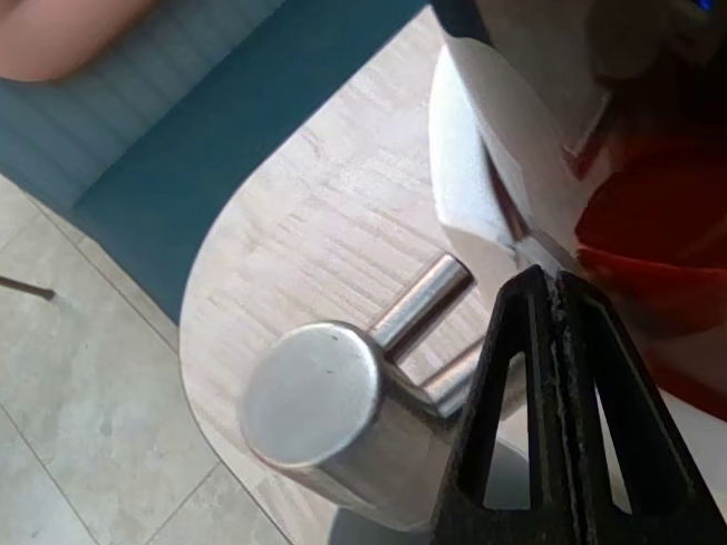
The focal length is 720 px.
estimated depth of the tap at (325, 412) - 11.0 centimeters.
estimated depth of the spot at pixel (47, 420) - 161.3 centimeters.
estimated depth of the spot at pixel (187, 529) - 132.8 centimeters.
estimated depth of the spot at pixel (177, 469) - 140.4 centimeters.
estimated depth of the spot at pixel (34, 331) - 177.3 centimeters.
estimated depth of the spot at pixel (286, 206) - 51.0 centimeters.
